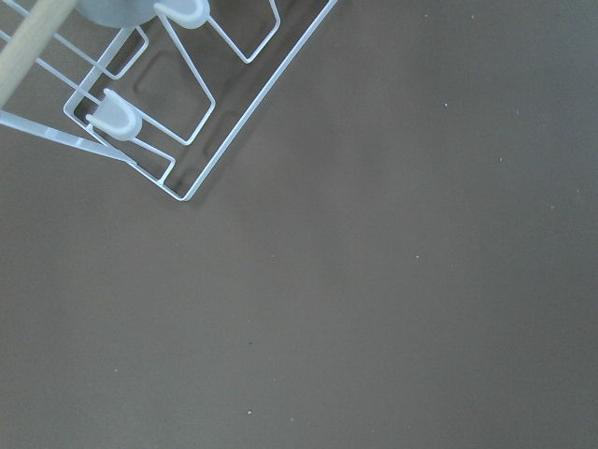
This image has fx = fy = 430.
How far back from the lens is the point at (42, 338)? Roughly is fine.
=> 0.39 m
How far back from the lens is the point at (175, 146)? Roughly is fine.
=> 0.38 m
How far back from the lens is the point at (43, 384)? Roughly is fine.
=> 0.39 m
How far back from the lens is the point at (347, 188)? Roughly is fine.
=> 0.38 m
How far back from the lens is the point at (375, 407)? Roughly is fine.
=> 0.38 m
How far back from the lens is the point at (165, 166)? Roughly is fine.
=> 0.38 m
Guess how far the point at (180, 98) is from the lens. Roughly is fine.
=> 0.38 m
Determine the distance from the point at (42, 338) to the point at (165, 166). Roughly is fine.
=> 0.19 m
